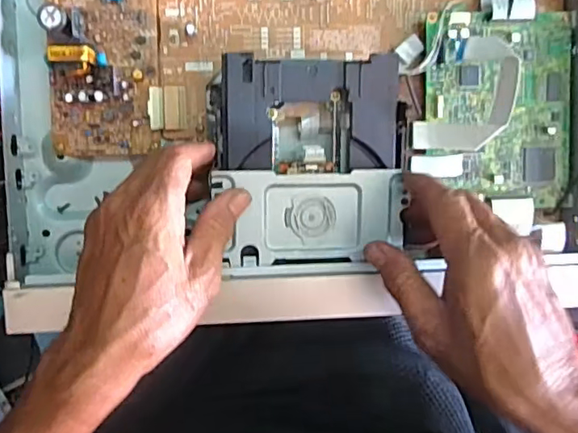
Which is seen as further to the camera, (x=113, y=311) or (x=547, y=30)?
(x=547, y=30)

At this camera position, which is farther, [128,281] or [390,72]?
[390,72]

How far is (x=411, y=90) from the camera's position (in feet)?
1.311

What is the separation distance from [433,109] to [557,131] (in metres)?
0.096

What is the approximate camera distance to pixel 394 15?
404mm

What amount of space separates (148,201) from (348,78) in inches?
6.38

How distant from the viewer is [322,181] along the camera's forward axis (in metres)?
0.377

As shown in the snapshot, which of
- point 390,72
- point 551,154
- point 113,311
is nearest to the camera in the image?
point 113,311

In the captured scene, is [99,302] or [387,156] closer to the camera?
[99,302]

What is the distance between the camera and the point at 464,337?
0.313 meters

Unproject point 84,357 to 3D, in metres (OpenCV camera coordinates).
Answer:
(-0.112, 0.077, 0.294)

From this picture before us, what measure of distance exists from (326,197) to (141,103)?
0.148 m

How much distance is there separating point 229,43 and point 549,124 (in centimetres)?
24.6

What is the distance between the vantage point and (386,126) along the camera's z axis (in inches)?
15.04

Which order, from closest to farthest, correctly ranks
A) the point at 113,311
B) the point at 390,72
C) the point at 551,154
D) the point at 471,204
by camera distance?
1. the point at 113,311
2. the point at 471,204
3. the point at 390,72
4. the point at 551,154

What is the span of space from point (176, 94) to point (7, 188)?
132mm

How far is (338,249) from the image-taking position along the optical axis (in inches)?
15.27

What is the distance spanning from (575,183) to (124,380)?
0.347m

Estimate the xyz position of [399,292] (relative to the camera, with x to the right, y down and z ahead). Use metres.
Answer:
(0.068, 0.047, 0.344)

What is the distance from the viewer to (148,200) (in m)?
0.304

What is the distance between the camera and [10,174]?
361 millimetres

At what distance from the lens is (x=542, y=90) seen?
0.413m

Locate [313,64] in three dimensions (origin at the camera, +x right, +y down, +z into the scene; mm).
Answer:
(16, -104, 368)
